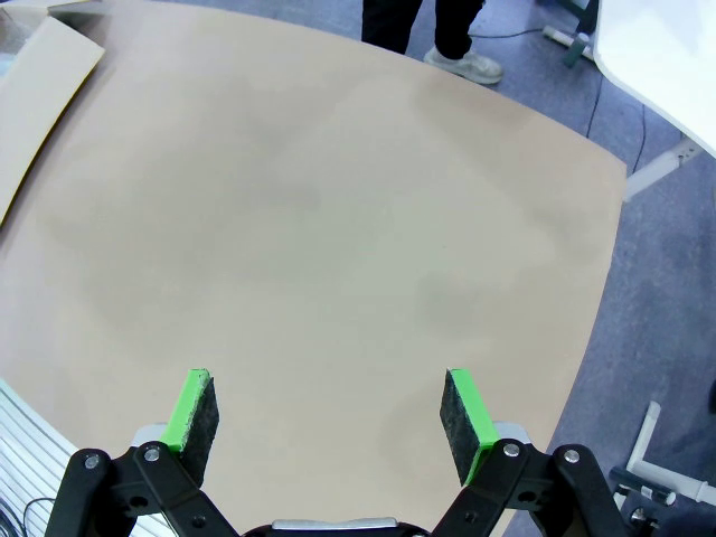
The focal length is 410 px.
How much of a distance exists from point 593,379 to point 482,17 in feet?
5.270

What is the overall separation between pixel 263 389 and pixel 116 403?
177mm

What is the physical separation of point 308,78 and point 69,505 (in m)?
0.474

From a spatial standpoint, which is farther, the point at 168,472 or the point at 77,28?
the point at 77,28

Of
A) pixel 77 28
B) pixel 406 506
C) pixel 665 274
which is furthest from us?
pixel 665 274

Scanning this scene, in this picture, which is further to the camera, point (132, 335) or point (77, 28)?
point (77, 28)

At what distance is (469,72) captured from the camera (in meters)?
1.394

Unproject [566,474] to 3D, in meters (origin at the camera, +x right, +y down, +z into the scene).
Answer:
(0.052, 0.050, 0.084)

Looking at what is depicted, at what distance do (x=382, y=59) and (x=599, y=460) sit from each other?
1.474 m

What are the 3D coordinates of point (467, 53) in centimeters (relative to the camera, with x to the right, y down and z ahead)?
(42.1, -87.0, 137.3)

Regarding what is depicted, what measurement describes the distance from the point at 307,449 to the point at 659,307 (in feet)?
5.078

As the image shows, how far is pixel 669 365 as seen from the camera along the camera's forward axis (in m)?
1.250

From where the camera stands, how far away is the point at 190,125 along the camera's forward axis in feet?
1.397

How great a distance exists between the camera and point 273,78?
44.0 cm

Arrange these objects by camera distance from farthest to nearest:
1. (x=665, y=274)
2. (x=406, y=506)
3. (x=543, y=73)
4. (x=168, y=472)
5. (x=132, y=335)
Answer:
(x=543, y=73) > (x=665, y=274) > (x=132, y=335) > (x=406, y=506) > (x=168, y=472)

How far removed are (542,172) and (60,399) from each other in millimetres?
631

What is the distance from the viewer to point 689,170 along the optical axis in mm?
1392

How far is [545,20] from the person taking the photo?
152.8 centimetres

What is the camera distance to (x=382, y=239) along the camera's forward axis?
16.05 inches

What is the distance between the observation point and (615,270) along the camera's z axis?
1321 mm

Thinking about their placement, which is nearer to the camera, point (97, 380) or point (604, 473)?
point (97, 380)

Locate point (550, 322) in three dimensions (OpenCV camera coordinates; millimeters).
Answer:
(202, 49, 392)

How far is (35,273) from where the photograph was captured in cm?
40.2
